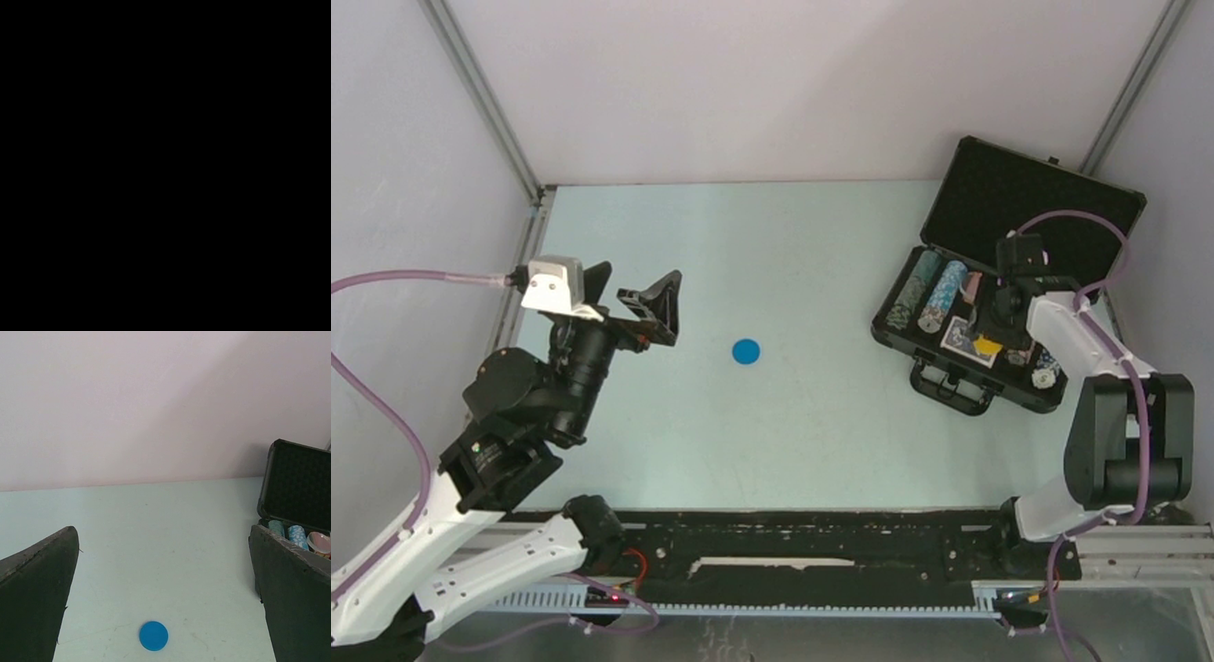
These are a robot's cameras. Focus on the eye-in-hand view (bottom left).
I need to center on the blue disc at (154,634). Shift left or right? Left.
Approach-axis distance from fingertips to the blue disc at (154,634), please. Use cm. 6.1 cm.
